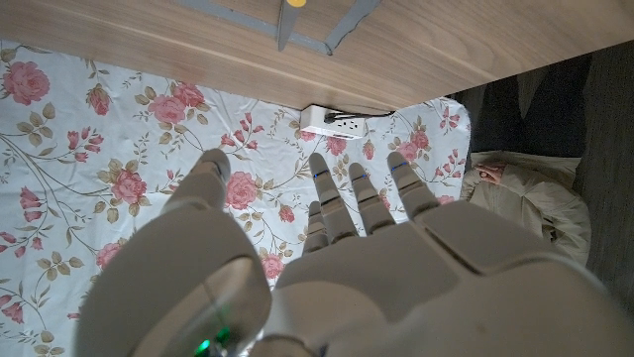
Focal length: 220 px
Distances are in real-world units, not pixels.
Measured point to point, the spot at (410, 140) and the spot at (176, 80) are 22.7 inches apart.
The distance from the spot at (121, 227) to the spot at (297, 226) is 14.1 inches.
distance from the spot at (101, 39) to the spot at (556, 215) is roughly 56.1 inches
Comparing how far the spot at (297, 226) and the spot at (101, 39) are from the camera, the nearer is the spot at (101, 39).
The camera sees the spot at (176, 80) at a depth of 17.5 inches.
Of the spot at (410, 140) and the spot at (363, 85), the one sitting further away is the spot at (410, 140).
